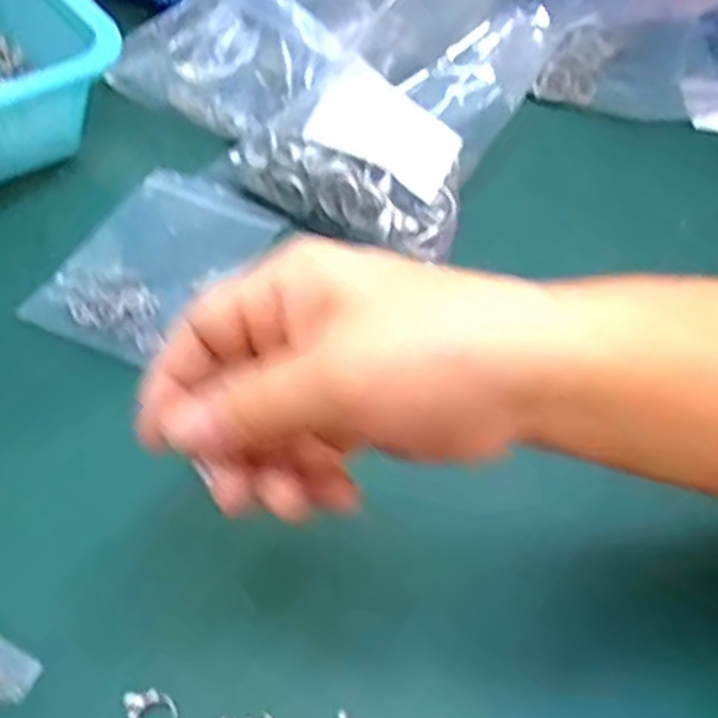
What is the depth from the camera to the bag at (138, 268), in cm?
43.5
